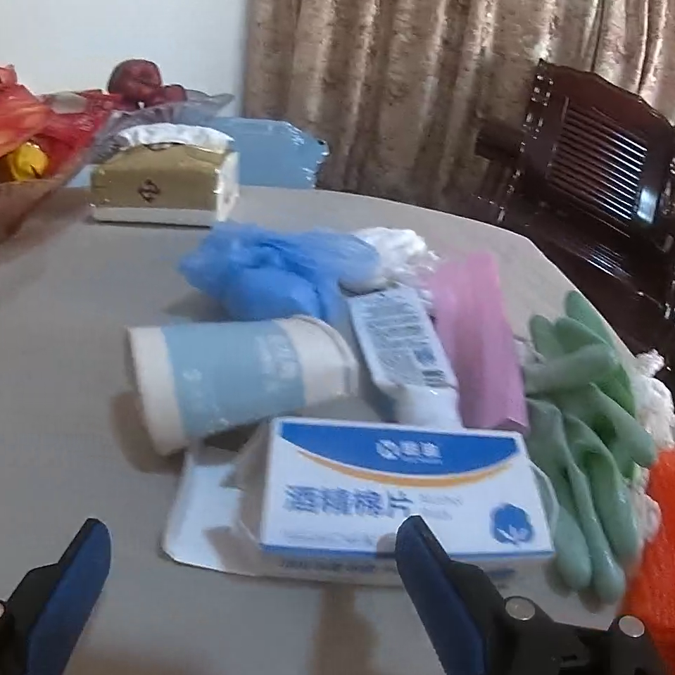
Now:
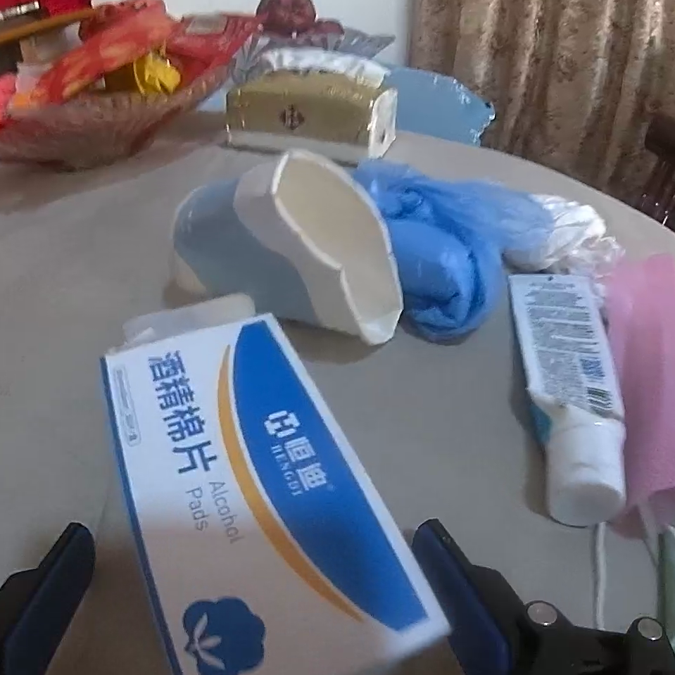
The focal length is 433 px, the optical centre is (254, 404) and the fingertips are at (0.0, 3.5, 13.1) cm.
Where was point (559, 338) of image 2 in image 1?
[394, 339]
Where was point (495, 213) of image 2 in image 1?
[330, 254]
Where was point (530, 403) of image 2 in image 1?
[377, 391]
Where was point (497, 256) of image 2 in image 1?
[336, 287]
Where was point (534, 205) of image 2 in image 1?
[359, 242]
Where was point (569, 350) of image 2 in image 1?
[404, 347]
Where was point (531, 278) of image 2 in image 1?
[366, 297]
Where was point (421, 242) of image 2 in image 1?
[274, 284]
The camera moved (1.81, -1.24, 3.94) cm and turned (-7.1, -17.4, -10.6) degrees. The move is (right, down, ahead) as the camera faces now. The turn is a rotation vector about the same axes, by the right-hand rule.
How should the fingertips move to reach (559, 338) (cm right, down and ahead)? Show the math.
In image 1: (394, 339)
Lens distortion: too large to triangulate
Depth by eye ≈ 15.1 cm
Right of the camera ≈ 13.2 cm
Down from the camera ≈ -2.9 cm
From the fingertips = (right, down, depth) − fingertips = (13.2, -2.9, 15.1) − (0.0, 3.5, 13.1) = (13.2, -6.4, 2.0) cm
Between the fingers? no
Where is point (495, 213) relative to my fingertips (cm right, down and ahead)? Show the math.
In image 1: (330, 254)
Lens distortion: too large to triangulate
Depth by eye ≈ 14.8 cm
Right of the camera ≈ 10.2 cm
Down from the camera ≈ -8.0 cm
From the fingertips = (right, down, depth) − fingertips = (10.2, -8.0, 14.8) − (0.0, 3.5, 13.1) = (10.2, -11.5, 1.7) cm
Between the fingers? no
